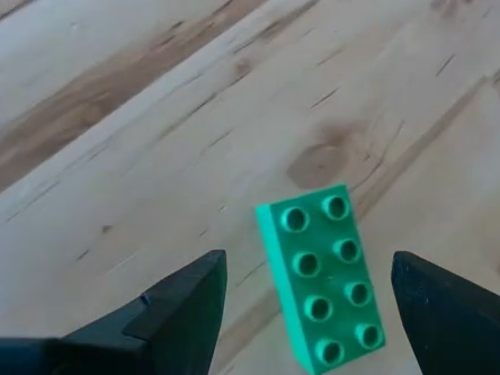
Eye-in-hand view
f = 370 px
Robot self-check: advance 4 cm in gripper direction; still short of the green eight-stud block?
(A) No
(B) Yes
A
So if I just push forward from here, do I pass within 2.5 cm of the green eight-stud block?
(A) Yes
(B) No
A
